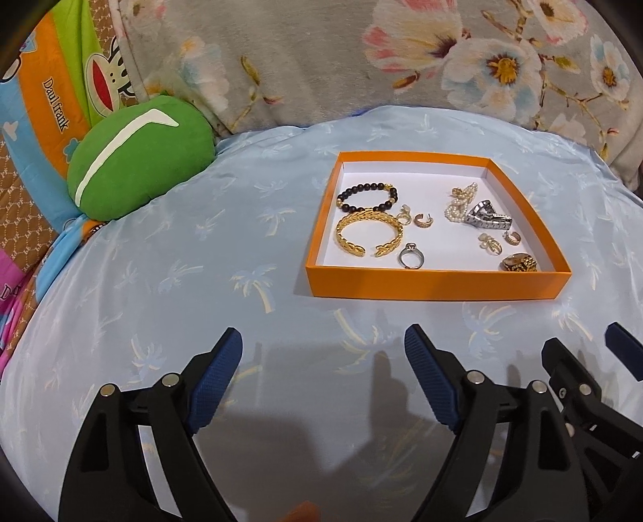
The camera is separated from the gold leaf cuff at (x=369, y=232) by 22 centimetres.
The estimated depth of the pale blue palm-print cloth at (x=169, y=256) from the camera is 24 centimetres.
The actual distance between the shallow orange tray at (x=436, y=285) and the pale blue palm-print cloth at (x=169, y=256) is close to 26 centimetres.
The distance between the lens and the shallow orange tray at (x=436, y=285) is 15 centimetres.
